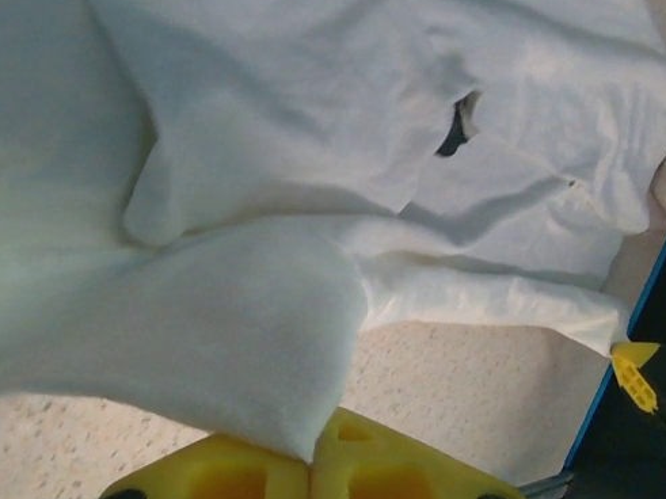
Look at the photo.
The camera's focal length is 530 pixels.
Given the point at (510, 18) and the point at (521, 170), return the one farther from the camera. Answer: The point at (521, 170).
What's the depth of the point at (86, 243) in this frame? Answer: 19.1 cm.
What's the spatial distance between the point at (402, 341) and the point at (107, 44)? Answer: 25.9 cm.
